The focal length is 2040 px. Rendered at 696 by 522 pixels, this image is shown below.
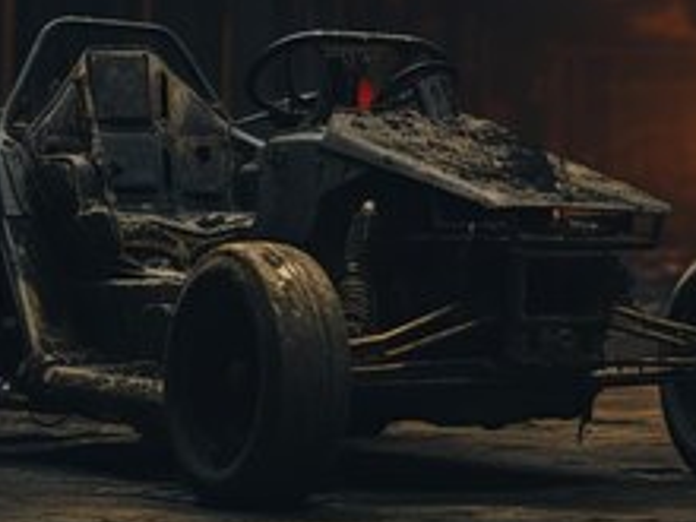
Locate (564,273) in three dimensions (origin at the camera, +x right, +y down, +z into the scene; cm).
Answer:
(67, 4, 633)

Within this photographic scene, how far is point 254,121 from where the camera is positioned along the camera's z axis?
26.7ft

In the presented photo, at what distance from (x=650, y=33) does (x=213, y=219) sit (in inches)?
1282

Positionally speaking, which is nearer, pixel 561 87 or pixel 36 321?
pixel 36 321

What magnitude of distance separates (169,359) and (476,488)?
1.05m

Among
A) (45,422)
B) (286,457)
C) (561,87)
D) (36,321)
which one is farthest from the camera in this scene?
(561,87)

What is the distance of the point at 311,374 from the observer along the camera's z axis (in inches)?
221

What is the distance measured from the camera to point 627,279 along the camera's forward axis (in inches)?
254

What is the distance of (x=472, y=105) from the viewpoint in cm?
3503

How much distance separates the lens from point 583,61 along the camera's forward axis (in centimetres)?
4286

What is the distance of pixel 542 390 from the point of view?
20.5 feet

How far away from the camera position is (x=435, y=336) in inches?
240

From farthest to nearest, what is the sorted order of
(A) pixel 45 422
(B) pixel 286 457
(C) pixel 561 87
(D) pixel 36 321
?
(C) pixel 561 87 > (A) pixel 45 422 > (D) pixel 36 321 > (B) pixel 286 457

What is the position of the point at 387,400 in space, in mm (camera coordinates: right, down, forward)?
(121, 424, 6261)

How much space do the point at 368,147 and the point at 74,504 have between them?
1.38m

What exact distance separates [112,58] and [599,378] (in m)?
2.45

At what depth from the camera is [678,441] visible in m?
6.77

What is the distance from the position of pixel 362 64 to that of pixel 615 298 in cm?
119

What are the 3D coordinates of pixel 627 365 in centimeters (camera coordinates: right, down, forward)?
(87, 32, 633)

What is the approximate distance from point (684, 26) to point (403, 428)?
30545 mm

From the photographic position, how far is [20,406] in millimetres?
7511

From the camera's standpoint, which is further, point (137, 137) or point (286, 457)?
point (137, 137)

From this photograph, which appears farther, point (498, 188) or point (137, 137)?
point (137, 137)
